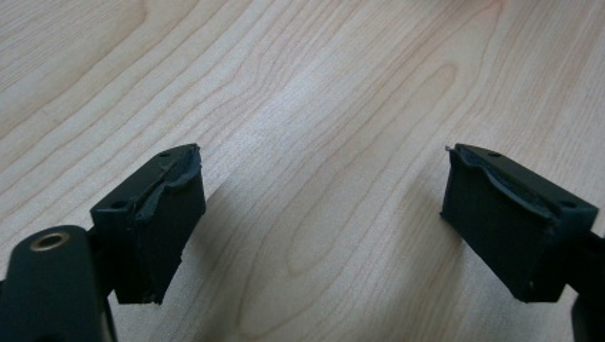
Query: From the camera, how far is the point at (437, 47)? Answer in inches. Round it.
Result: 5
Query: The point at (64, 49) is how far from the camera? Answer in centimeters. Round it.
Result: 13
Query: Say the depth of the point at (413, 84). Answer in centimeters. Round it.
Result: 12
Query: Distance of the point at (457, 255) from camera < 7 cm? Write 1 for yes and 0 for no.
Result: 0
